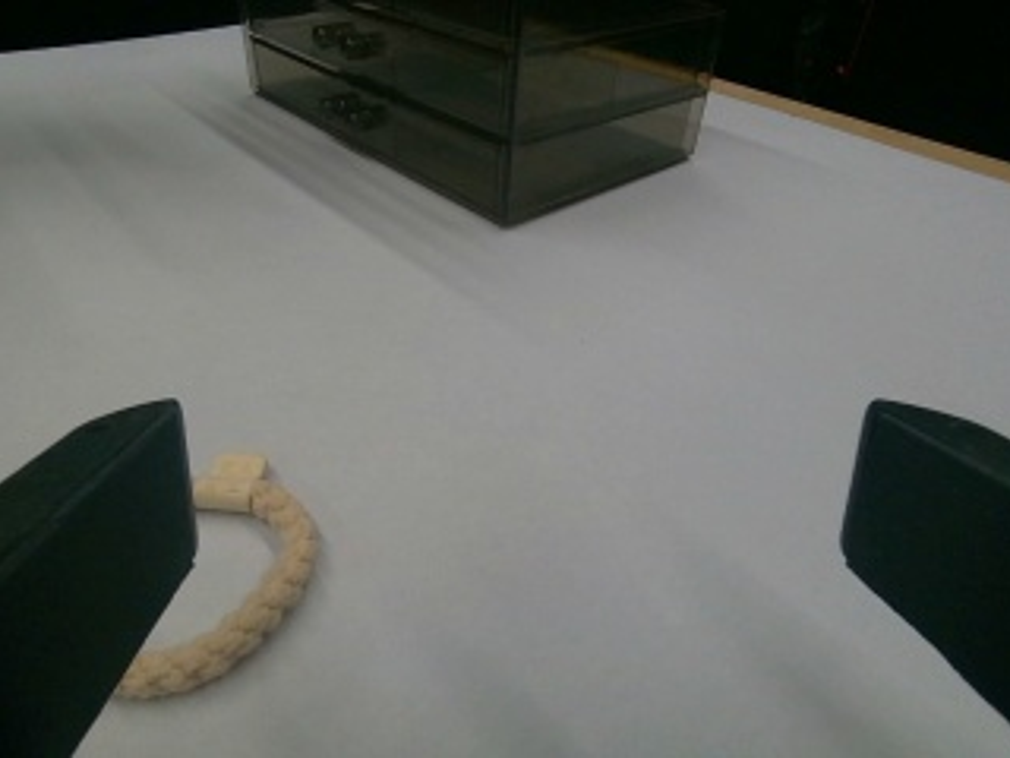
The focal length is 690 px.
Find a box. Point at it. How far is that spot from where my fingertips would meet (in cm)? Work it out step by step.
Where the fingertips would meet: pixel (513, 418), depth ≈ 11.2 cm
Box: pixel (522, 102), depth ≈ 26.1 cm
Forward = object depth − fingertip depth = 26.1 − 11.2 = 14.9 cm
Right of the fingertips ≈ 1.5 cm
Down from the fingertips ≈ -11.2 cm
Straight-line distance = √(forward² + right² + down²) = √(14.9² + 1.5² + (-11.2)²) = 18.7 cm
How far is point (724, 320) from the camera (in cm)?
24.0
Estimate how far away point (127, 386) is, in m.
0.205
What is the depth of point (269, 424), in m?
0.193
